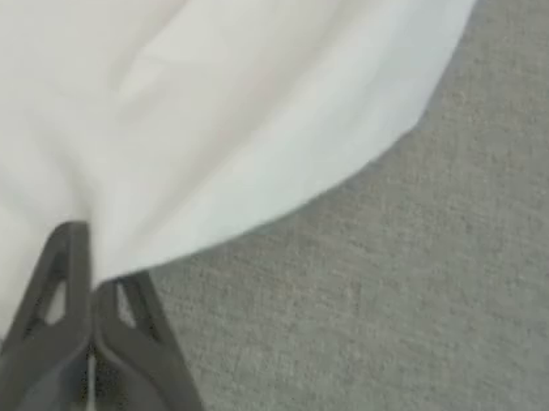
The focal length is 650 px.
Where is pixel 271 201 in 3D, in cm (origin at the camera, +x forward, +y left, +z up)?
(16.0, 0.1, 0.1)

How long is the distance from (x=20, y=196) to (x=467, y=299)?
121 millimetres

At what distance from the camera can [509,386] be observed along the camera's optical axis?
0.617 feet

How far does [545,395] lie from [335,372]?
54 mm

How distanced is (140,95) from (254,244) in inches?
2.01

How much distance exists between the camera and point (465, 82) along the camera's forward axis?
0.230 meters

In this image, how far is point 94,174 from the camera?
0.509 feet

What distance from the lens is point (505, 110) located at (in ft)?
0.753

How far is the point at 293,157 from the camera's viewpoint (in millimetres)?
166

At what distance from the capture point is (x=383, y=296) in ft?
0.615

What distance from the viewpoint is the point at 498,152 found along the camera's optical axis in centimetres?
22.1

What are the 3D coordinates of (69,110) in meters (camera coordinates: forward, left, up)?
(0.169, 0.054, 0.026)

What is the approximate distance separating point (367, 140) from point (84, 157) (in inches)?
2.93

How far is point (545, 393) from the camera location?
0.191 m

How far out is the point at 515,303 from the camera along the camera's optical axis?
0.654ft

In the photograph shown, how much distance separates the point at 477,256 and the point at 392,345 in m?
0.038

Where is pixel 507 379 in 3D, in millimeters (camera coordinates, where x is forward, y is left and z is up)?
(189, -56, -43)

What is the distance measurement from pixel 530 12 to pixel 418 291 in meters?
0.120
